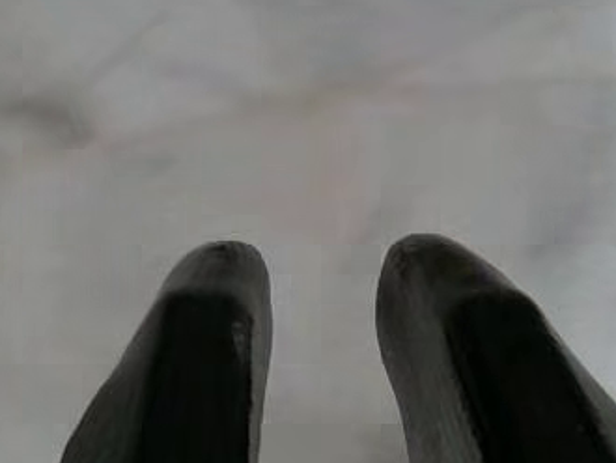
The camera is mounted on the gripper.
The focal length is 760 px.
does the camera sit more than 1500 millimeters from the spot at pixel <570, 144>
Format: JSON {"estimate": false}
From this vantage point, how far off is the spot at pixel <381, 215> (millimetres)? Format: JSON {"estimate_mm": 787}
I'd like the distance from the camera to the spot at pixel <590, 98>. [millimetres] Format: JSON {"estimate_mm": 830}
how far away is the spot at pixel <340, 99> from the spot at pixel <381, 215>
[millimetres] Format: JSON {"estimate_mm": 132}
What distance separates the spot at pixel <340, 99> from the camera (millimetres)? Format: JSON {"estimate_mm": 805}
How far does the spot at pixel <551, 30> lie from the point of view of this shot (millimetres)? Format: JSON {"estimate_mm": 839}
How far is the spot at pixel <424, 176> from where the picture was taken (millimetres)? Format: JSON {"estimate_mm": 798}
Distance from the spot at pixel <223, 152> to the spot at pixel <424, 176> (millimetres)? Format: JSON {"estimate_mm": 213}
